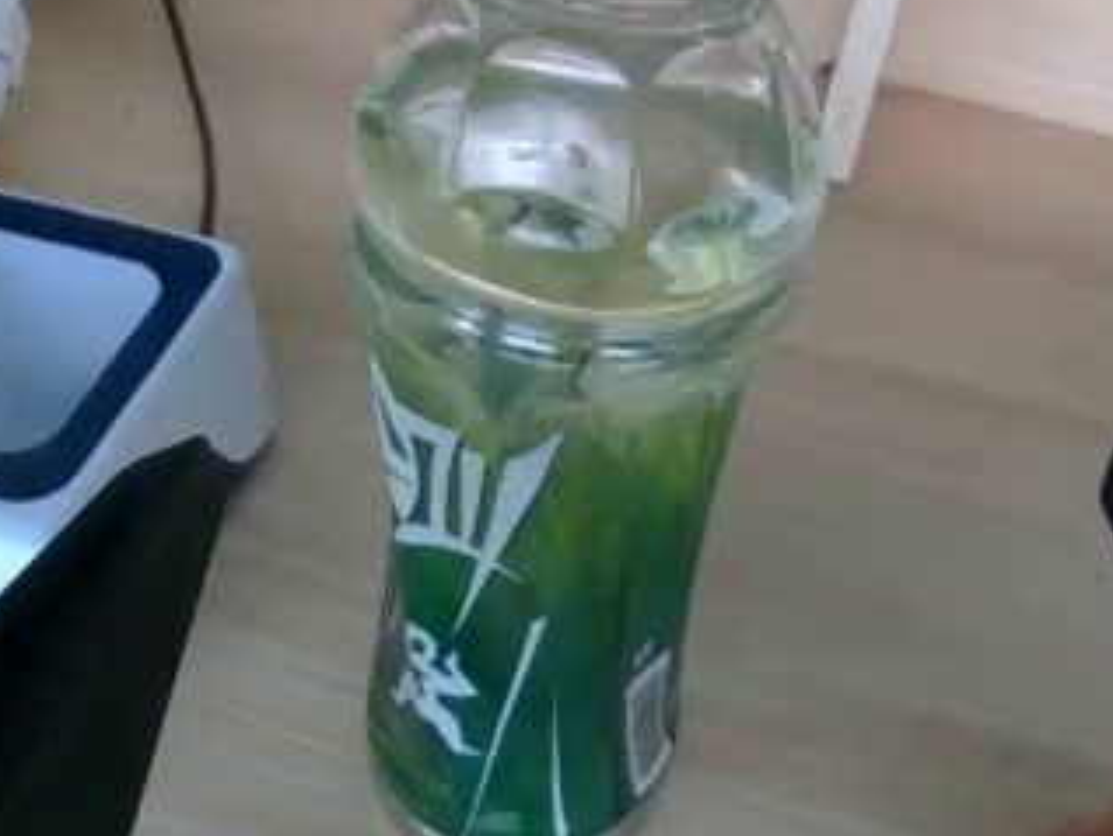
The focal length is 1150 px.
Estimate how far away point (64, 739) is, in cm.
8.6
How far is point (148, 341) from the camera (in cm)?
28.1
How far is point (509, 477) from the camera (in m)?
0.167
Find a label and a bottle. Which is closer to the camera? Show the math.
Label: pixel (547, 498), depth ~ 17.0 cm
Bottle: pixel (586, 162), depth ~ 13.4 cm
Comparison: 13.4 < 17.0
Closer: bottle
